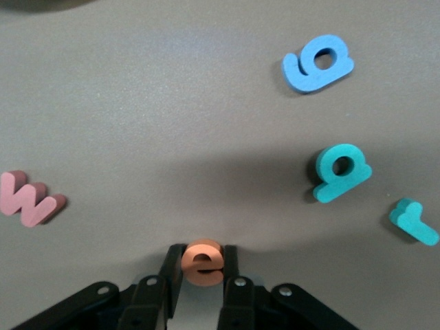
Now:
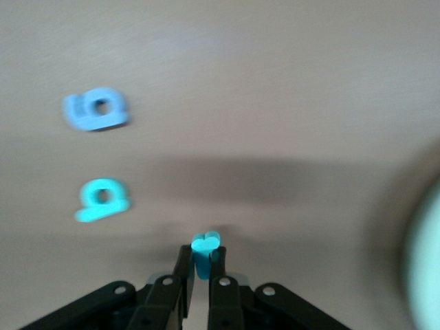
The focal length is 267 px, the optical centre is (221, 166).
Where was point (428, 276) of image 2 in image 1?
out of view
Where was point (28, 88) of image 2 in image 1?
[232, 64]
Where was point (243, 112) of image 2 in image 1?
out of view
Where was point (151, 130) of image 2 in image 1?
[378, 75]
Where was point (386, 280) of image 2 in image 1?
out of view
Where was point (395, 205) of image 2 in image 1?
out of view
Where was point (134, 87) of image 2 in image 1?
[349, 29]
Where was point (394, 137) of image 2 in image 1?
out of view
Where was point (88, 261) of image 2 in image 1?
[328, 253]
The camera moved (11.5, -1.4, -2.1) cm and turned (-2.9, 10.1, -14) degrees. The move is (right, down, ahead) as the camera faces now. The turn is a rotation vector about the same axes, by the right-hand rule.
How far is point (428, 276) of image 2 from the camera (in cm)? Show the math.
Match in image 1: out of view, so can't triangulate
Depth by eye ≈ 18.1 cm
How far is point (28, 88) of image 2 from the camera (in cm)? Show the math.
Match in image 1: (232, 64)
Lens distortion: small
With the camera's turn undone = (232, 64) rotated by (2.9, -10.1, 14) degrees = (212, 48)
Shift in x = 212 − 28 = 184 px
Pixels from centre = 212 − 221 = -9 px
Depth = (focal length × move right − pixels from centre × move ahead) / shift = (267 × 11.5 − (-9) × (-2.1)) / 184 = (3070.5 − 18.9) / 184 = 3051.6 / 184 = 16.6 cm
